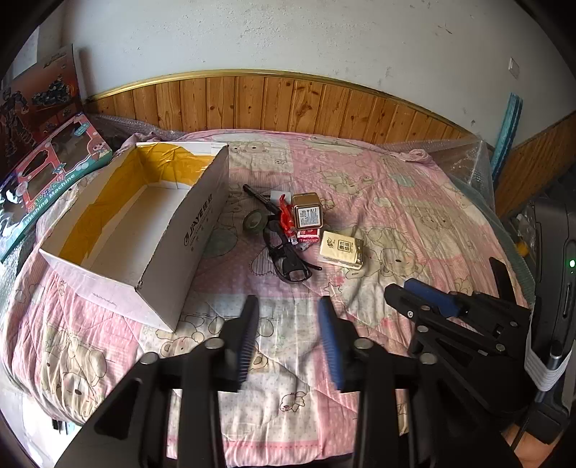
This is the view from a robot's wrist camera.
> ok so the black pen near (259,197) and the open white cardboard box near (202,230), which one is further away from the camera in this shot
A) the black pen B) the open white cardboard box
A)
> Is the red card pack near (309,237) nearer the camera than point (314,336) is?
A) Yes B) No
B)
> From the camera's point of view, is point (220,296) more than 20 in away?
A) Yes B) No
B)
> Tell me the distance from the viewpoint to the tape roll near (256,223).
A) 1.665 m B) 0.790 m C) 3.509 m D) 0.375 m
D)
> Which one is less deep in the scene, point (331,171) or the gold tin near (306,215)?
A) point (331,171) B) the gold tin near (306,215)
B)
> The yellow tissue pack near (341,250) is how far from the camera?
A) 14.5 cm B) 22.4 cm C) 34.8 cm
C)
